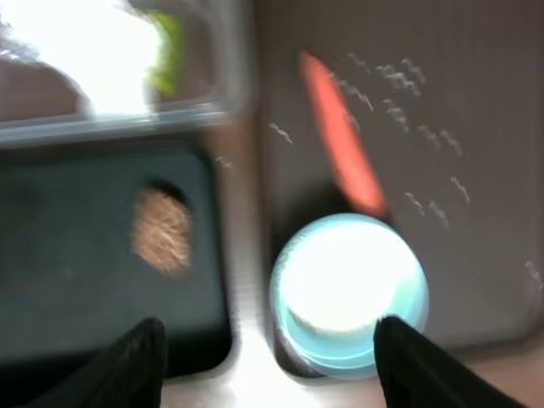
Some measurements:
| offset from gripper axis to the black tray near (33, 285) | 190 mm to the left, then 114 mm down |
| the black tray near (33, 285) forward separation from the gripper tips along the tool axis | 163 mm |
